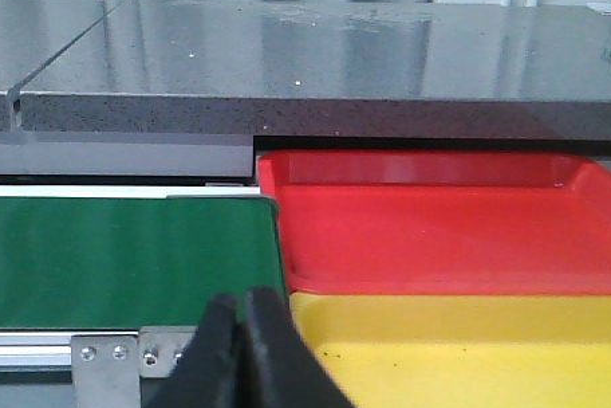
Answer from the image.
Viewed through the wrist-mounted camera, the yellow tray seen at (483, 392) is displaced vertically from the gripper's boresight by 18.7 cm down.
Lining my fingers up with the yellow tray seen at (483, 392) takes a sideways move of 13.6 cm to the right.
